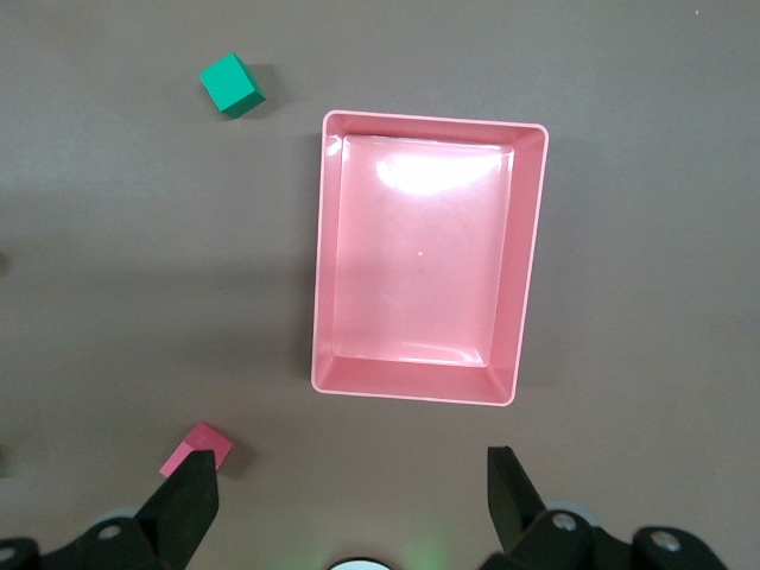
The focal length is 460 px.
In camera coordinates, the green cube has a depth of 21.1 inches.
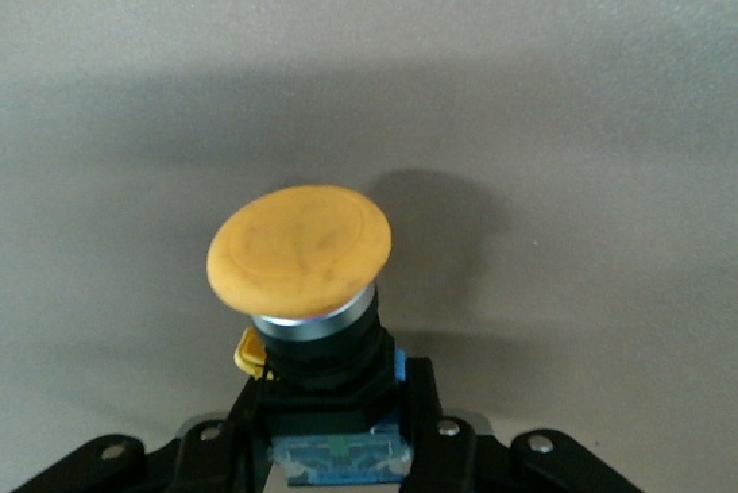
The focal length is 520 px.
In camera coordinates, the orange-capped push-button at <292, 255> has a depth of 4.4 inches.
